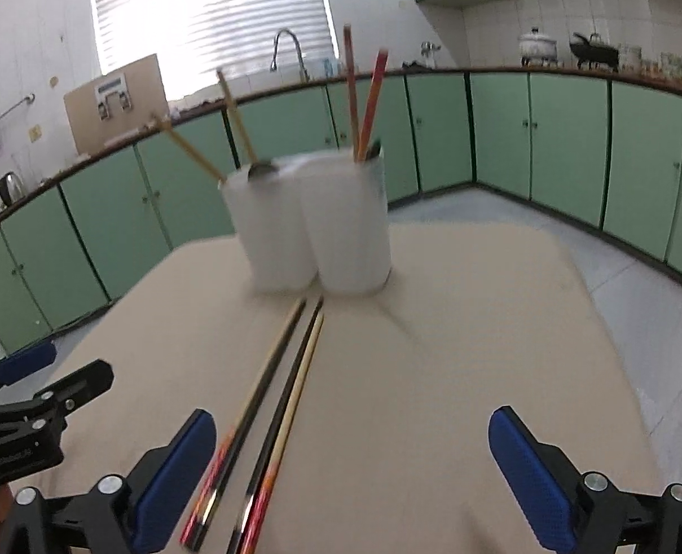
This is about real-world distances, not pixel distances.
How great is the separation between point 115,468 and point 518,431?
0.262 meters

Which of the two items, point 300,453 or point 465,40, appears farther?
point 465,40

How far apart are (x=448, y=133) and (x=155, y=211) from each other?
164.3 centimetres

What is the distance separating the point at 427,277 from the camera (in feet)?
1.077

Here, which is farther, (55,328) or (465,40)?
(465,40)

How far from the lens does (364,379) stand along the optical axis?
232mm

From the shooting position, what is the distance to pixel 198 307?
0.364 meters

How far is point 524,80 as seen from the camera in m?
1.354

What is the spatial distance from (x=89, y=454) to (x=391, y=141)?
1.842 meters

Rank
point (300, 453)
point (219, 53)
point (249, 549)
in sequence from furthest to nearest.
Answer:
1. point (219, 53)
2. point (300, 453)
3. point (249, 549)

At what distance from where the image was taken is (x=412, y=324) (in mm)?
273

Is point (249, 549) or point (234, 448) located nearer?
point (249, 549)

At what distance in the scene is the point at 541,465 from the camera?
67 millimetres

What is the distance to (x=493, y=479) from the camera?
148 millimetres

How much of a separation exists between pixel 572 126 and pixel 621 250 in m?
0.601

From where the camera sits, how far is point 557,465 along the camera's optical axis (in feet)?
0.214

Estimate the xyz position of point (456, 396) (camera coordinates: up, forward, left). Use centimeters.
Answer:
(-7.5, 20.3, -7.3)

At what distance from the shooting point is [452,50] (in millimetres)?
2160

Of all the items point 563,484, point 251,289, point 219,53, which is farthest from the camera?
point 219,53

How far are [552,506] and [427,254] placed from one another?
327mm

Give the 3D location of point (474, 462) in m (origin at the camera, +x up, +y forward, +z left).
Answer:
(-0.100, 0.160, -0.073)

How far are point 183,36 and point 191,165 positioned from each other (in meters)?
0.979

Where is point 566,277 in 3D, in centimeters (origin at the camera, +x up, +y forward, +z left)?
(0.5, 28.6, -21.9)
